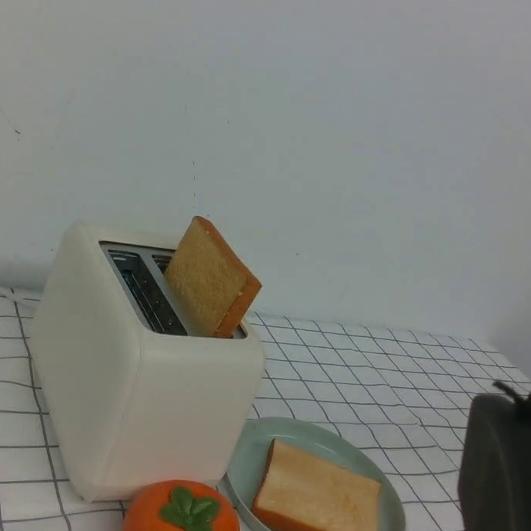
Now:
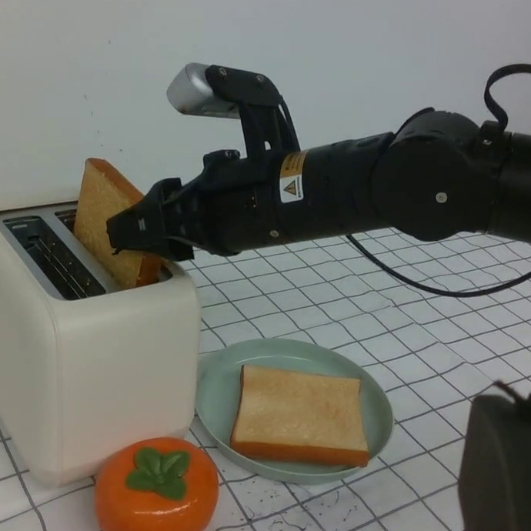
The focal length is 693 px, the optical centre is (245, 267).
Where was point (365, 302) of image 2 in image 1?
[394, 413]
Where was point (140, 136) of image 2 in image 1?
[228, 208]
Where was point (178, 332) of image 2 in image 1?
[238, 388]
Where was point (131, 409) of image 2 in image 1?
[177, 448]
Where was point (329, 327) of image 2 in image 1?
[357, 427]
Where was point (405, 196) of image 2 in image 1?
moved
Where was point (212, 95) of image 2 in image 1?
moved
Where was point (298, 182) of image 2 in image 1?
moved
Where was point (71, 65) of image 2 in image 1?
[190, 132]
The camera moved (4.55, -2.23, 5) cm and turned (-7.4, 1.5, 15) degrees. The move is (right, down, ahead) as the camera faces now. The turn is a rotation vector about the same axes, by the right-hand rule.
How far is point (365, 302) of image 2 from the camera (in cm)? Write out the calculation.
Same point in image 1: (394, 413)
Lens distortion: small
With the camera's turn undone = (394, 413) rotated by (7.4, -1.5, -15) degrees = (394, 282)
Shift in x = 394 - 365 = 29 px
Pixels from centre = 394 - 245 = 149 px
Depth = (focal length · move right - pixels from centre · move ahead) / shift = (693 · 4.55 - 149 · 5) / 29 = (3153.15 - 745) / 29 = 2408.15 / 29 = 83.0 cm
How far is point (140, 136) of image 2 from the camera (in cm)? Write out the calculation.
Same point in image 1: (228, 208)
Lens distortion: small
With the camera's turn undone = (228, 208) rotated by (7.4, -1.5, -15) degrees = (183, 126)
Shift in x = 183 - 140 = 43 px
Pixels from centre = 183 - 245 = -62 px
Depth = (focal length · move right - pixels from centre · move ahead) / shift = (693 · 4.55 - (-62) · 5) / 43 = (3153.15 - (-310)) / 43 = 3463.15 / 43 = 80.5 cm
